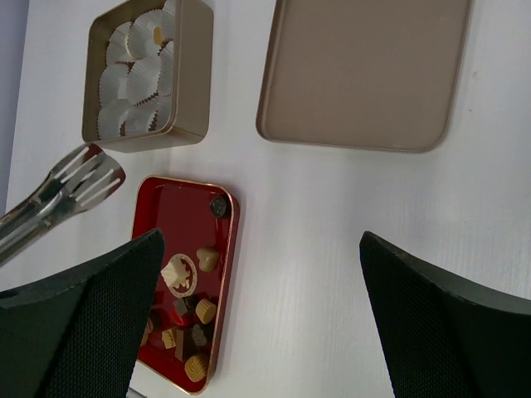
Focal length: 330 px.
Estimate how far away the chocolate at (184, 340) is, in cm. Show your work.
True span ≈ 3.5 cm
Edges: (184, 329), (185, 359)
Apparent span = √((185 − 184)² + (359 − 329)²) = 30 px
Distance = focal length × true span ÷ apparent span = 330 × 3.5 ÷ 30 = 38.5 cm
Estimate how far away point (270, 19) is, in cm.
36.8
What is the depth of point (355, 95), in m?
0.31
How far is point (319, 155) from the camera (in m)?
0.33
